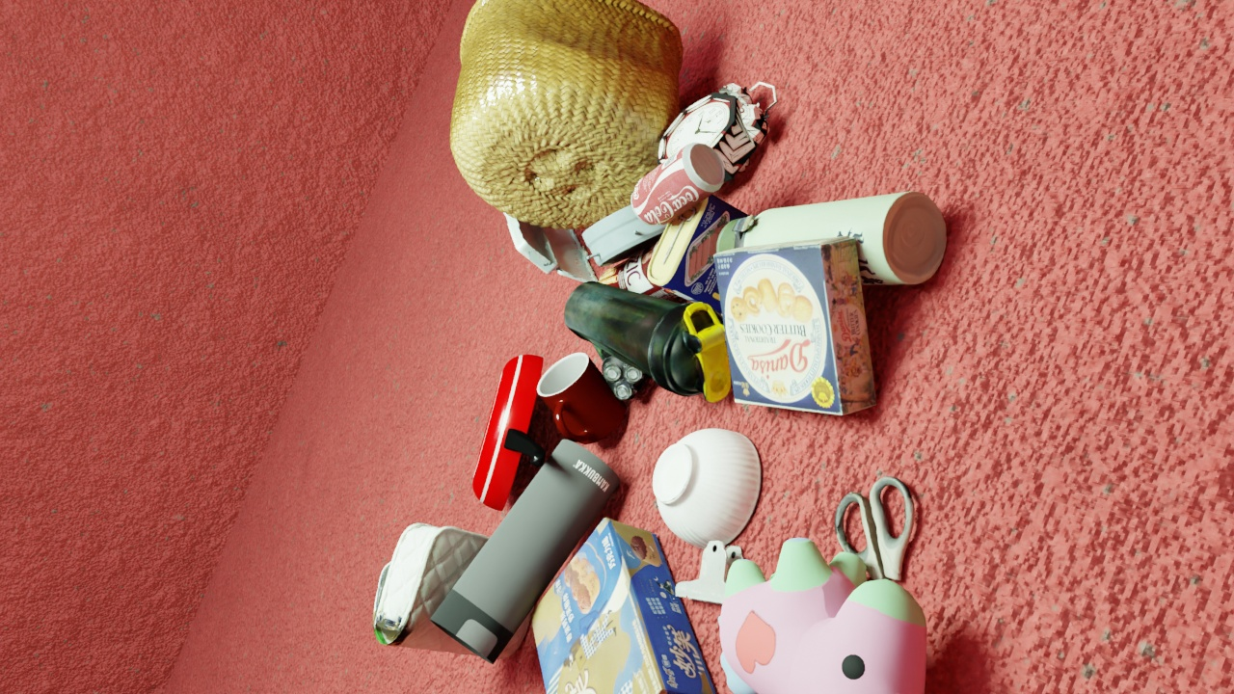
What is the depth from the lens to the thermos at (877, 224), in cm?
80.9
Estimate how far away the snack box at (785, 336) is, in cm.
77.4
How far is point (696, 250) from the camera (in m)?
0.912
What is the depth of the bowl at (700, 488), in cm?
84.6
